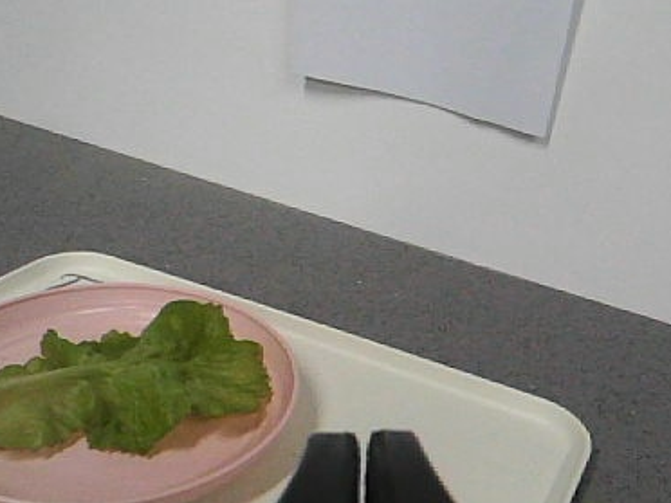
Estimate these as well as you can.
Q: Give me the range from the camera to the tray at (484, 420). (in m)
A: Its depth is about 0.501 meters.
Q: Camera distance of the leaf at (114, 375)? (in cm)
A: Roughly 46.6 centimeters from the viewpoint.
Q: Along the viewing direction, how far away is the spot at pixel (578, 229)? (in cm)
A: I'd estimate 64.5 centimeters.
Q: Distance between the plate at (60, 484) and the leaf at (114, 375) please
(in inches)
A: About 2.6 inches apart.
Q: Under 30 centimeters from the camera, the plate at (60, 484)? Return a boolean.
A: False
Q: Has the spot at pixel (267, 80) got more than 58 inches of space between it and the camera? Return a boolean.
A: False
